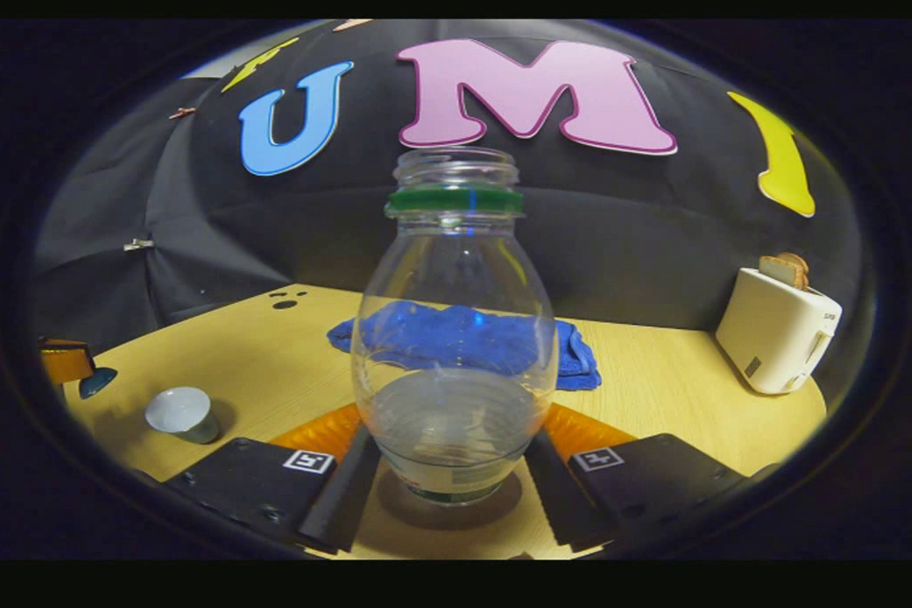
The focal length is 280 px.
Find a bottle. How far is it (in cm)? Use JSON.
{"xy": [453, 345], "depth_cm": 7.2}
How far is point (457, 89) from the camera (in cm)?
29.6
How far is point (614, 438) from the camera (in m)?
0.080
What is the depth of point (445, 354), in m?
0.072
